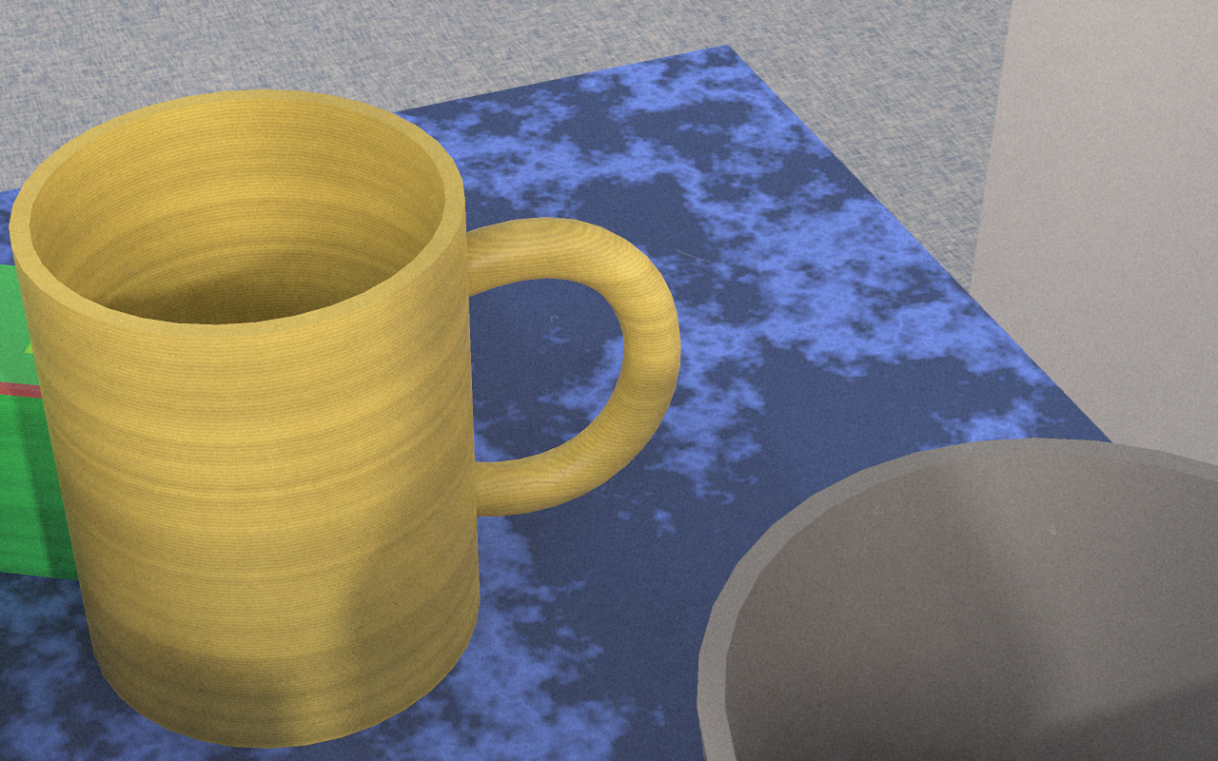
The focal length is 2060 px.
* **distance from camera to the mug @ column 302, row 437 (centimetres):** 30.6
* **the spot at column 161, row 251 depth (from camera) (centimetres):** 35.5
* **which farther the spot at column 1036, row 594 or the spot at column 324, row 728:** spot at column 324, row 728
